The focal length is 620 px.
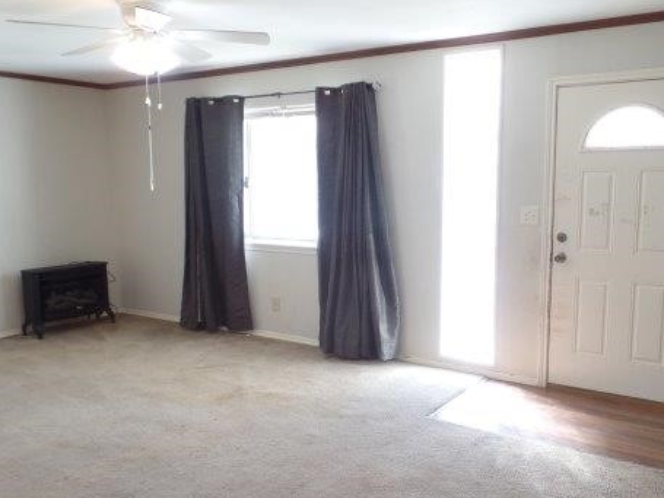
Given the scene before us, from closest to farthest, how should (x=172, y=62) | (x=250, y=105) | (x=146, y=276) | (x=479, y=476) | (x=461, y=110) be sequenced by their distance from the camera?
(x=479, y=476) → (x=172, y=62) → (x=461, y=110) → (x=250, y=105) → (x=146, y=276)

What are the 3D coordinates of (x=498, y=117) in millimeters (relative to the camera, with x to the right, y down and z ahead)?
(1099, -865, 4113)

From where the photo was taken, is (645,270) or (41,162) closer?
(645,270)

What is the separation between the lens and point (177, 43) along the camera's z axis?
3.40 meters

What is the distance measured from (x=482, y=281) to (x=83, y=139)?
402cm

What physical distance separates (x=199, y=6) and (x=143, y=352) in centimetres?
273

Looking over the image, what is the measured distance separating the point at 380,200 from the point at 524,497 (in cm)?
237

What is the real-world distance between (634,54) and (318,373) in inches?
110

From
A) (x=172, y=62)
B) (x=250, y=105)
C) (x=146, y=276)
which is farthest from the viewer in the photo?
(x=146, y=276)

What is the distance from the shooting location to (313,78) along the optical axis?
483 centimetres

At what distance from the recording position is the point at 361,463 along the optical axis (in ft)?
9.79

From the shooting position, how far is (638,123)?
3.58m

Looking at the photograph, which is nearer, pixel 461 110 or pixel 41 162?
pixel 461 110

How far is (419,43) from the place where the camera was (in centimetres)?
425

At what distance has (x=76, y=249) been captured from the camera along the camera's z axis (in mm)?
6029

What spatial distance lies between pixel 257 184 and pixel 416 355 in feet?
6.63

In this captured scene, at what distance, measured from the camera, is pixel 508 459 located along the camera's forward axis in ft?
9.87

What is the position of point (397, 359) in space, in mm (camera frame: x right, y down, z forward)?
(490, 828, 4603)

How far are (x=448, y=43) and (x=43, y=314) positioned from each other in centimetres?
396

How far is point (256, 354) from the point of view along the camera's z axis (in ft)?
15.8

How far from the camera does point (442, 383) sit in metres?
4.12

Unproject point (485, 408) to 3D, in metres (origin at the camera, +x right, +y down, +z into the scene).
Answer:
(0.92, 0.95, 3.68)

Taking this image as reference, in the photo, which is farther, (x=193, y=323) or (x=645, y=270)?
(x=193, y=323)
